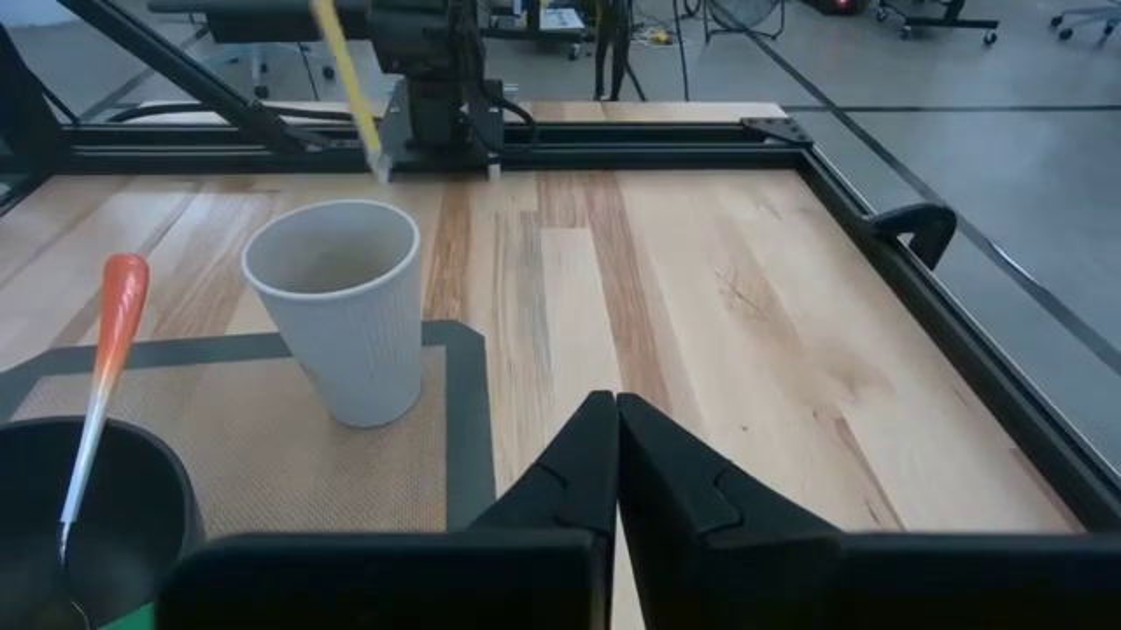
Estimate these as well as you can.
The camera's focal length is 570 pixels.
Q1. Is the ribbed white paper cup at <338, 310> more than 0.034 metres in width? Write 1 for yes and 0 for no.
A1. 1

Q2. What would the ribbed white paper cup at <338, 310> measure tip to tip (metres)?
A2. 0.116 metres

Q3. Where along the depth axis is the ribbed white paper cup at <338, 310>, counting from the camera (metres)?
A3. 0.249 metres

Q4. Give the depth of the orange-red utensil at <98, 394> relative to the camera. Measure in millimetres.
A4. 228 millimetres

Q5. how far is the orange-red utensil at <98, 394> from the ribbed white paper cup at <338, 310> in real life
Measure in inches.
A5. 3.9 inches

